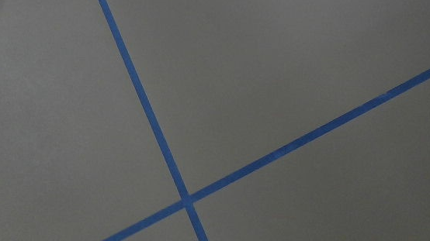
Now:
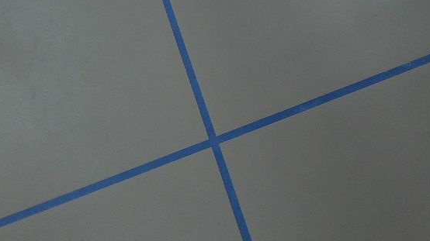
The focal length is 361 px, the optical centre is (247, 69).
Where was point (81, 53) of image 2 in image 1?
[39, 118]
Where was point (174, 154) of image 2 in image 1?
[146, 220]
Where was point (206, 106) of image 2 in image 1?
[175, 163]
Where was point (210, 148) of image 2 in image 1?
[184, 209]
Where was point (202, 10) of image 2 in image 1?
[163, 58]
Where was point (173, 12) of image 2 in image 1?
[132, 63]
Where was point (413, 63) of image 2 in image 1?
[389, 93]
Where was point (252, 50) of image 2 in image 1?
[219, 97]
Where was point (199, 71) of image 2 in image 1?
[164, 125]
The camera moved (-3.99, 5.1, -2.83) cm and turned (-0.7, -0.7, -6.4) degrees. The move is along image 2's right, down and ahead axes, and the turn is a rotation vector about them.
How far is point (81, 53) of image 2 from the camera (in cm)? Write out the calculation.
In image 1: (39, 118)
Lens distortion: small
With the camera's turn undone = (39, 118) rotated by (0.7, 0.7, 6.4) degrees = (41, 90)
Disparity in x = 41 - 81 = -40 px
Pixels from centre = 41 - 247 = -206 px
Depth = (focal length * move right - pixels from centre * move ahead) / disparity = (361 * (-3.99) - (-206) * (-2.83)) / (-40) = (-1440.39 - 582.98) / (-40) = -2023.37 / (-40) = 50.6 cm
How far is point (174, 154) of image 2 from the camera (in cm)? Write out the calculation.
In image 1: (146, 220)
Lens distortion: small
With the camera's turn undone = (146, 220) rotated by (0.7, 0.7, 6.4) degrees = (135, 202)
Disparity in y = 202 - 154 = 48 px
Pixels from centre = 202 - 69 = 133 px
Depth = (focal length * move down - pixels from centre * move ahead) / disparity = (361 * 5.1 - 133 * (-2.83)) / 48 = (1841.1 - (-376.39)) / 48 = 2217.49 / 48 = 46.2 cm
